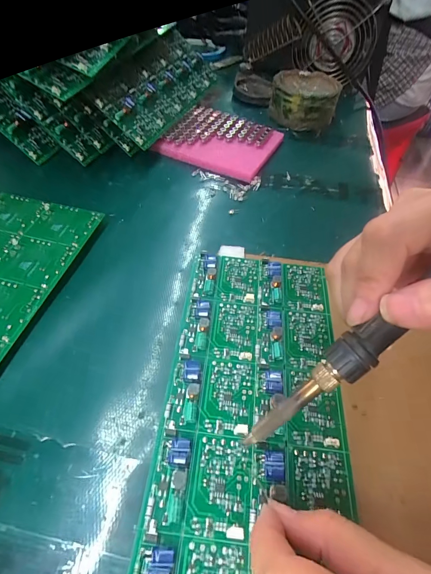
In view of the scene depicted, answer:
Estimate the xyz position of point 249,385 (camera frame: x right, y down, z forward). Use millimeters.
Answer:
(21, 62, 192)

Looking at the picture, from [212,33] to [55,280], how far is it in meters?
0.498

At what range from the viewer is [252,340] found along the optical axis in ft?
0.692

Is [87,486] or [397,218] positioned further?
[87,486]

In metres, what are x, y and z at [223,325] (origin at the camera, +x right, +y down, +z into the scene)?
(0.006, 0.027, 0.217)

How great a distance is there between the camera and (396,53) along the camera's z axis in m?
0.729

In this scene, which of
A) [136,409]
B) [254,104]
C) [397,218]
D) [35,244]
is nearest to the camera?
[397,218]

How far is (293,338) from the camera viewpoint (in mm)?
213

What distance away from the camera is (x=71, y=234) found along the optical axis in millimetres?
263

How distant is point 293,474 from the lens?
163mm

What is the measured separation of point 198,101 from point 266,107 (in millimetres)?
97

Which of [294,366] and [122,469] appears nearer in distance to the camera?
[122,469]

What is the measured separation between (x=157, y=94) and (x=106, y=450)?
1.198 feet

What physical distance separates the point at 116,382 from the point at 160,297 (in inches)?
2.83

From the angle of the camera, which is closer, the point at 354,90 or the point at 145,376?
the point at 145,376

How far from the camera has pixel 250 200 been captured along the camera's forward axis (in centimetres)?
31.9

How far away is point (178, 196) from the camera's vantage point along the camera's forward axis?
317 millimetres

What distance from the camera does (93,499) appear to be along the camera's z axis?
16.2cm

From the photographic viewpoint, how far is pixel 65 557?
148 mm

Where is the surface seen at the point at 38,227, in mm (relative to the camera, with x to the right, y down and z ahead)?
(-153, -51, 265)

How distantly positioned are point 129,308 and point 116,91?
244 mm

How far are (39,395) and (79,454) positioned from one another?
0.046m

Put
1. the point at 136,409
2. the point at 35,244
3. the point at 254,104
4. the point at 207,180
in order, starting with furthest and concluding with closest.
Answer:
the point at 254,104, the point at 207,180, the point at 35,244, the point at 136,409
